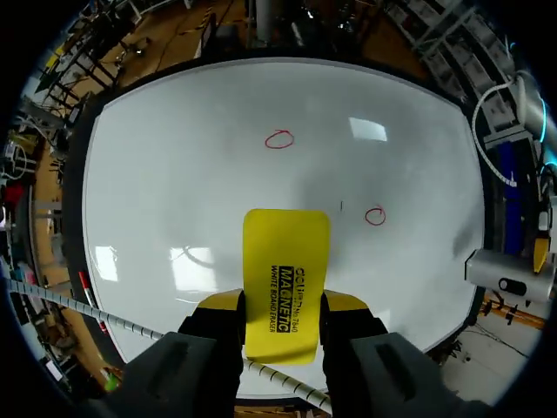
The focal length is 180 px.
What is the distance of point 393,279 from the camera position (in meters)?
0.223

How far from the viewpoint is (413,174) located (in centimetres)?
22.8

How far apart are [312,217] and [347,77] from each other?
267 millimetres

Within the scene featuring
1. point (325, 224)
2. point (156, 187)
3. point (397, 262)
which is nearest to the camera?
point (325, 224)

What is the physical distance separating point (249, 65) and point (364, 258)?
0.328m

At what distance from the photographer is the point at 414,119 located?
0.231 metres

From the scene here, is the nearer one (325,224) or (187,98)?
(325,224)

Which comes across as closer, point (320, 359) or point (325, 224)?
point (325, 224)

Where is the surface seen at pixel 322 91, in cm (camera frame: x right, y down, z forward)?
(5.7, -17.5, 21.9)

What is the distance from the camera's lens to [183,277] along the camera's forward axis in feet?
0.667

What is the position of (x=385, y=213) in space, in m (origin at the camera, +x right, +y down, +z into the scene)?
(0.139, 0.001, 0.223)

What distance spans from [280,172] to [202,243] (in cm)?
12.7

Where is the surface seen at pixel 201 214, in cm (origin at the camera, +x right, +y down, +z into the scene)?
(-9.8, 0.2, 20.7)

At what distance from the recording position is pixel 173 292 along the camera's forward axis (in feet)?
0.662

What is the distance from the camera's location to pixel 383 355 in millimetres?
44

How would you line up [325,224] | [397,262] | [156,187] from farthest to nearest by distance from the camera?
1. [397,262]
2. [156,187]
3. [325,224]

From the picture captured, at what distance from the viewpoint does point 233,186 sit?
0.688ft

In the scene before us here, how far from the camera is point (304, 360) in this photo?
95mm

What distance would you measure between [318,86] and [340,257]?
24.1 centimetres

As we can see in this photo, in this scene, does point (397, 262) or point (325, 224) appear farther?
point (397, 262)

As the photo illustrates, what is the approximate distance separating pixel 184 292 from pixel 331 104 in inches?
12.80

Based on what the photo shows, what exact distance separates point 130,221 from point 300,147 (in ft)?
0.858

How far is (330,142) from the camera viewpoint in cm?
21.9
